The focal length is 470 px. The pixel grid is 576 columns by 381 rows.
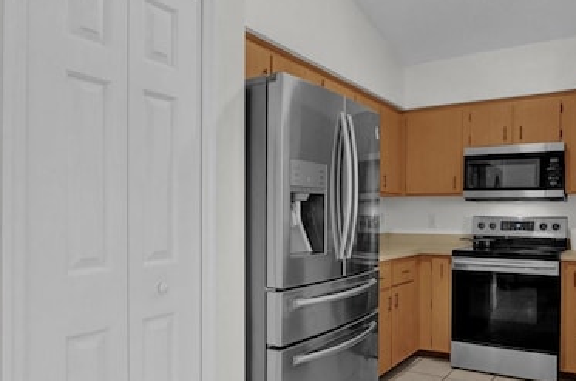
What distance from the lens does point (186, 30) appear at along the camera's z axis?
6.32ft

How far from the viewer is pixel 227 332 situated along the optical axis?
2.01 metres

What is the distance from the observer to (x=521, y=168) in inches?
142

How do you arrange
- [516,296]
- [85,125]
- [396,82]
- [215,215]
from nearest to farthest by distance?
1. [85,125]
2. [215,215]
3. [516,296]
4. [396,82]

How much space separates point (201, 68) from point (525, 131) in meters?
2.85

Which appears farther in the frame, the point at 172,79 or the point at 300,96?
the point at 300,96

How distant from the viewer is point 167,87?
1840 millimetres

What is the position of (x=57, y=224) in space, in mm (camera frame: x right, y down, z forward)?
(-671, 106, 1501)

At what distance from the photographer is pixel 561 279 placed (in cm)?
311

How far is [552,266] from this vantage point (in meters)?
3.12

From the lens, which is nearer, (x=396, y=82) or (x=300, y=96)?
(x=300, y=96)

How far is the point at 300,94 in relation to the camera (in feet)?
7.21

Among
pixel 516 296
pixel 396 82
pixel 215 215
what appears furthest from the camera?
pixel 396 82

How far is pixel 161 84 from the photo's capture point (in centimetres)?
182

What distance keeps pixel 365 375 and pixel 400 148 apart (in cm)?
231

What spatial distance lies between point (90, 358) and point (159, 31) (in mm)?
1159

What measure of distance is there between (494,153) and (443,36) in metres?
1.06

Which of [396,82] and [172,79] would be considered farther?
[396,82]

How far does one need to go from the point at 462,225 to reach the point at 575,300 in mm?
1291

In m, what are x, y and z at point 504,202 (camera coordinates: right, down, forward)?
(1.93, 0.11, 3.95)

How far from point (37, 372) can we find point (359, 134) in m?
1.79

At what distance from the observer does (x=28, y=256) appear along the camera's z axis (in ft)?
4.66

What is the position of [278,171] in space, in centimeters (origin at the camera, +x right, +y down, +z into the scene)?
(-3, -8, 210)
